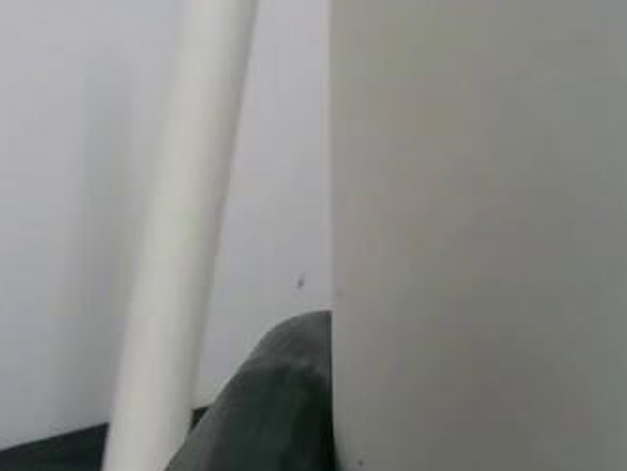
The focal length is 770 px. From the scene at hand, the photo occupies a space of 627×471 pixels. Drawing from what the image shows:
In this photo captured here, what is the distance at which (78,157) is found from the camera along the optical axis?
1.516 ft

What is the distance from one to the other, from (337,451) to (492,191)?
0.028m

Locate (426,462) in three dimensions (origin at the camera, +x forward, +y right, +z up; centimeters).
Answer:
(6.0, 0.9, -1.8)

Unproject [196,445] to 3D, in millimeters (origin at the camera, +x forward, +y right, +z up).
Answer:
(64, -10, -17)

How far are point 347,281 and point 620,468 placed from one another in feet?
0.087

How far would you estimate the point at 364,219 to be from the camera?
0.059 m

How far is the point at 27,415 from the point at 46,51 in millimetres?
216

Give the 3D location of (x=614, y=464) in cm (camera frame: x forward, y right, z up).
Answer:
(5.7, 2.4, -1.8)

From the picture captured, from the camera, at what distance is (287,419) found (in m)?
0.065

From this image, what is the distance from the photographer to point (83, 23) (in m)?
0.442

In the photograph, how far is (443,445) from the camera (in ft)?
0.192

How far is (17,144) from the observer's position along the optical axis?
439 mm

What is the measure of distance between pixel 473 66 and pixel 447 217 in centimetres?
1.1

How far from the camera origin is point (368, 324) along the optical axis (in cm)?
6.0

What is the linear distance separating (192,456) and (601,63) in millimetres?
43

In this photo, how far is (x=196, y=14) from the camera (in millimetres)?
271

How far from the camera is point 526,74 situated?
51mm
